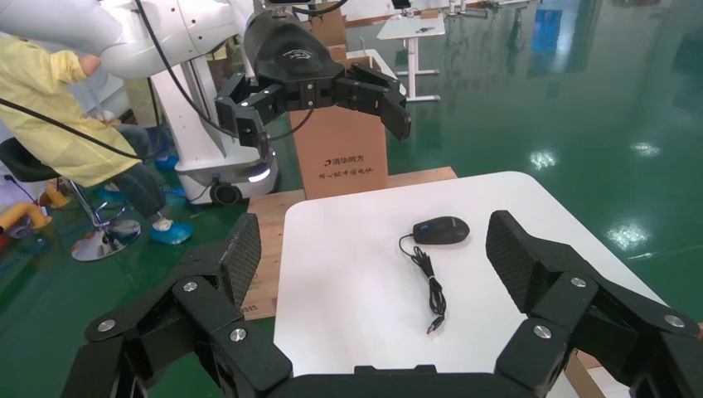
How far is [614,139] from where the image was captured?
7.347 feet

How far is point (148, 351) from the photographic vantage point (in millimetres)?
91

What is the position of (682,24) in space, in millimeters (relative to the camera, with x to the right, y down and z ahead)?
(3596, -1954, 3930)

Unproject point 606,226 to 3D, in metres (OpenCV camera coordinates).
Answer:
(1.160, 0.109, 1.647)

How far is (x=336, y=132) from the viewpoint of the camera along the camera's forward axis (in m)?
1.565

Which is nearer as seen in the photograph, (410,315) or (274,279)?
(410,315)

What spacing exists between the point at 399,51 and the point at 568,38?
185.9 cm

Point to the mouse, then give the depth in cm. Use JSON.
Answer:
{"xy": [441, 230], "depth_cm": 66.8}

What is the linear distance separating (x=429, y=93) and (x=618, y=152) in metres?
1.446

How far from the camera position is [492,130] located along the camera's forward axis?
2.447 metres

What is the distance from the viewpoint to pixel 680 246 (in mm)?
1521

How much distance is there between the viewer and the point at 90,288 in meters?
1.823

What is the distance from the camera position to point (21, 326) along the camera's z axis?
164.9 centimetres

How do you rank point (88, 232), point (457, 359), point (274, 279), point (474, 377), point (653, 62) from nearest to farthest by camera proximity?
1. point (474, 377)
2. point (457, 359)
3. point (274, 279)
4. point (88, 232)
5. point (653, 62)

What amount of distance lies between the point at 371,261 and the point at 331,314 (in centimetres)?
13.2

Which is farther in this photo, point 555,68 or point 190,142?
point 555,68

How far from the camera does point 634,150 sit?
212.3 cm

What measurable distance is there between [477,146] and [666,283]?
1.206 metres
